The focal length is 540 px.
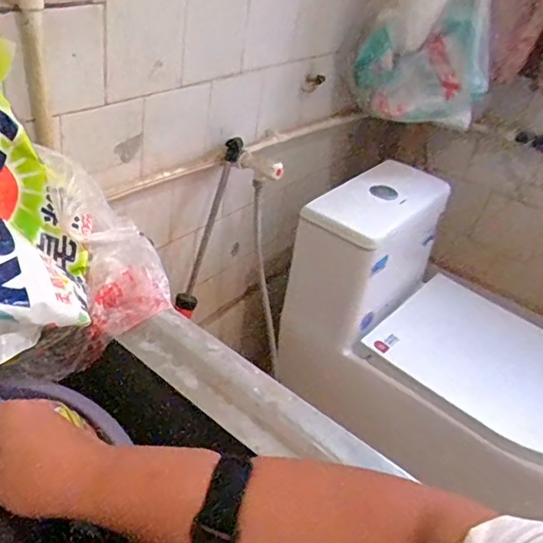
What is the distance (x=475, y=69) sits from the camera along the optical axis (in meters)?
0.942

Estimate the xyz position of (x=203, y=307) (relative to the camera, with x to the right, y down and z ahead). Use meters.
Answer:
(-0.158, 0.082, 1.238)

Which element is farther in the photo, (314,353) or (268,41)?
(314,353)

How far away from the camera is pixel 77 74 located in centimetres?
66.1

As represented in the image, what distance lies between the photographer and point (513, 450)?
38.63 inches

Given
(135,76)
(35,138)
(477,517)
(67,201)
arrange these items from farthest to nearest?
(135,76) → (35,138) → (67,201) → (477,517)

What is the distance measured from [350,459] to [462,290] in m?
0.890

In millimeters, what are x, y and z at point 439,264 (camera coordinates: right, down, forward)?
(482, -22, 1625)

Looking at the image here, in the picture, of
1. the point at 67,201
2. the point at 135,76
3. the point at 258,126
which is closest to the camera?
the point at 67,201

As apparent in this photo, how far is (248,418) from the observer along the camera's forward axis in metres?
0.493

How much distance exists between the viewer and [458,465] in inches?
42.17

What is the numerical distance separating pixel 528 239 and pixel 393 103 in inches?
19.20

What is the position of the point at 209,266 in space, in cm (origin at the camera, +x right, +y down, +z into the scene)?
(-13.9, -1.1, 119.4)

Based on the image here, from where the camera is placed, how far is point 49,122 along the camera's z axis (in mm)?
650

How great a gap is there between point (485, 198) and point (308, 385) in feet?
1.904

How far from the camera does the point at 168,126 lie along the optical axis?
33.09 inches

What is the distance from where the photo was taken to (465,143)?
1.153m

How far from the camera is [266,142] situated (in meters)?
1.004

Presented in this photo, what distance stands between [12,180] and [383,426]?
0.870m

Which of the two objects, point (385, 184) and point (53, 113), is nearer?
point (53, 113)

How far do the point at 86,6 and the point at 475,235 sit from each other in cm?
109.8

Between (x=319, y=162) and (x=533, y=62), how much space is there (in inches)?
17.54

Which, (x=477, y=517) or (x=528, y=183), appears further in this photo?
(x=528, y=183)
